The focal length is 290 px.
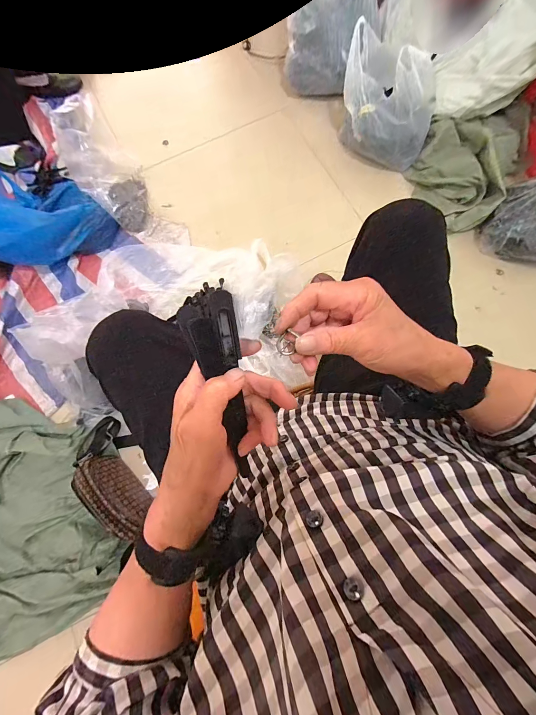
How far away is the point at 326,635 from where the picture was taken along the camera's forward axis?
0.157m

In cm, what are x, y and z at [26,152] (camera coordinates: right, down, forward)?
(-90.4, -76.5, 108.3)

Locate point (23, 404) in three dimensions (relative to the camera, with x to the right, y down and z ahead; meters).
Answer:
(-0.727, 0.141, 0.862)

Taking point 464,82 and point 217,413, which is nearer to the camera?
point 217,413

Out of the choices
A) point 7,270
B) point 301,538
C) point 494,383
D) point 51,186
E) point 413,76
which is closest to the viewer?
point 301,538

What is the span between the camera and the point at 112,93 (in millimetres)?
1224

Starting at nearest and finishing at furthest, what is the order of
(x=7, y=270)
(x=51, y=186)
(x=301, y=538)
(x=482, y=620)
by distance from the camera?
(x=482, y=620), (x=301, y=538), (x=7, y=270), (x=51, y=186)

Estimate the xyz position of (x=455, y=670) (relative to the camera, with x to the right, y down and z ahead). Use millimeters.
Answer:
(84, 140, 130)

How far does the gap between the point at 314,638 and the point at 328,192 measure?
3.791 ft

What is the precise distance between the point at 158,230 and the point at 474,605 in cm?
110.9

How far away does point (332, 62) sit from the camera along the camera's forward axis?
0.990m

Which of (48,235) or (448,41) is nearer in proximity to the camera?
(48,235)

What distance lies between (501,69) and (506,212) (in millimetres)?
475

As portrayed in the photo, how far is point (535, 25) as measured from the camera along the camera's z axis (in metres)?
0.878

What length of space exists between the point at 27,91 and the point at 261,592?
5.784 feet

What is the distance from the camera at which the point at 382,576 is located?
0.169m

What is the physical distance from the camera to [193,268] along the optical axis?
92.6cm

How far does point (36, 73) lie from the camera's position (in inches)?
42.22

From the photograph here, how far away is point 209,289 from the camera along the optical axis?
0.885 m

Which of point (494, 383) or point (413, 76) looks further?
point (413, 76)

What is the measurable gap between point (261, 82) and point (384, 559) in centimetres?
161.6

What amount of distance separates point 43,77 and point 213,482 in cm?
166.5

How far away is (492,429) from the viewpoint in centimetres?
28.2
